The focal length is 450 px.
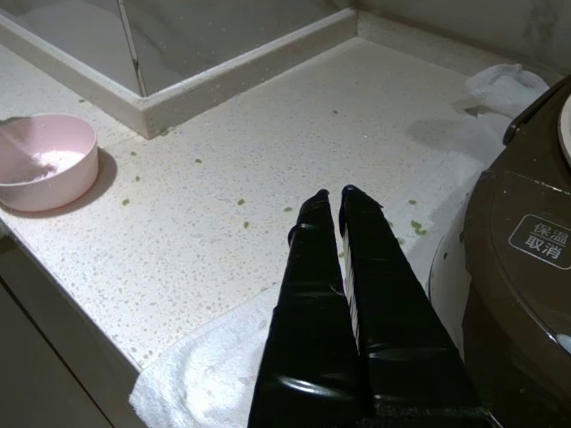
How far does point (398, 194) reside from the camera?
45.3 cm

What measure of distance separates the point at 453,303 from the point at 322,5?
0.616m

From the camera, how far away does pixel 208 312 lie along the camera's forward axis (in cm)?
36.3

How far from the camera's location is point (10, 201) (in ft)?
1.459

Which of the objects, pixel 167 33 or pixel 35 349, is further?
pixel 35 349

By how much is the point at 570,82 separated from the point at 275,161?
29.1cm

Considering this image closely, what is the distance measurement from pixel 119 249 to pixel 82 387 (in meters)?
0.411

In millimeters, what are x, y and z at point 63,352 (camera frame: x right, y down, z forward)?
(-311, 195, 642)

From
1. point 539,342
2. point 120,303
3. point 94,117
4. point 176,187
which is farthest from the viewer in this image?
point 94,117

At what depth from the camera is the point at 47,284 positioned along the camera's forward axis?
55.8 centimetres

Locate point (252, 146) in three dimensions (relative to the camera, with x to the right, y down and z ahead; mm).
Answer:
(-37, -77, 524)

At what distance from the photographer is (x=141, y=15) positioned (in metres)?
0.476

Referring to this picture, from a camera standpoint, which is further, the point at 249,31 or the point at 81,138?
the point at 249,31

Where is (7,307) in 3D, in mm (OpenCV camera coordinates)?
(-326, 110, 540)

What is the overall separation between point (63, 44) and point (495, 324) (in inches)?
24.54

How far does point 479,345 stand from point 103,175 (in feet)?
1.435

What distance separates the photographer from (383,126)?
55.1cm

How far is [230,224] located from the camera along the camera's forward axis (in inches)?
17.07

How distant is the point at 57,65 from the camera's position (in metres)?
0.605

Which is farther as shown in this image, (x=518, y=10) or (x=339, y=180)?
(x=518, y=10)

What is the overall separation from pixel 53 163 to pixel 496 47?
0.588 metres

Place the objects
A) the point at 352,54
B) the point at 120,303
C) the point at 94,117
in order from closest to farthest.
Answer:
the point at 120,303
the point at 94,117
the point at 352,54

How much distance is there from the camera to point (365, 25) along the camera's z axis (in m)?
0.723
